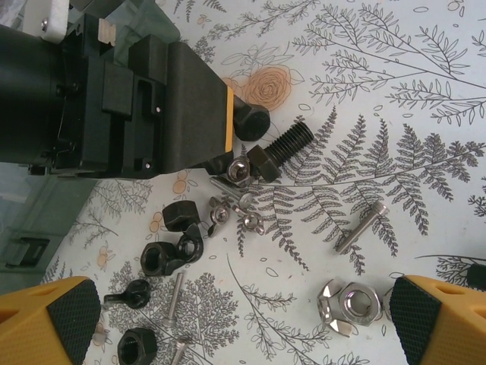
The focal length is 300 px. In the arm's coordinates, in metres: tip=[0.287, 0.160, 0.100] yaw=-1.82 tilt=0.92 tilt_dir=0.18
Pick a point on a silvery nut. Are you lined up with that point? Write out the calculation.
Silvery nut: at (351, 304)
Going straight down, the gripper lands at: (317, 291)
Offset right in the image ≈ 0.017 m
Offset up in the image ≈ -0.007 m
Image right, in the arm's axes = (cos(yaw), sin(yaw)) = (cos(-1.82), sin(-1.82)) = (-0.247, -0.969)
Image up, in the arm's axes = (-sin(yaw), cos(yaw)) = (0.969, -0.247)
Move = offset right · image right + offset up · image up = 0.017 · (-0.247, -0.969) + (-0.007) · (0.969, -0.247) = (-0.011, -0.015) m
Goal = tip + move = (0.287, 0.160) + (-0.011, -0.015) = (0.276, 0.145) m
Length of the move = √((-0.011)² + (-0.015)²) = 0.019 m
Lined up (within 0.02 m)? 0.019 < 0.02, so yes
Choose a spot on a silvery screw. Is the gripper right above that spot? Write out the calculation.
Silvery screw: at (361, 227)
Going straight down, the gripper lands at: (317, 291)
Offset right in the image ≈ 0.026 m
Offset up in the image ≈ 0.031 m
Image right, in the arm's axes = (cos(yaw), sin(yaw)) = (cos(-1.82), sin(-1.82)) = (-0.247, -0.969)
Image up, in the arm's axes = (-sin(yaw), cos(yaw)) = (0.969, -0.247)
Move = offset right · image right + offset up · image up = 0.026 · (-0.247, -0.969) + 0.031 · (0.969, -0.247) = (0.024, -0.033) m
Goal = tip + move = (0.287, 0.160) + (0.024, -0.033) = (0.311, 0.127) m
Length of the move = √(0.024² + (-0.033)²) = 0.041 m
Lined up (within 0.02 m)? 0.041 ≥ 0.02, so no
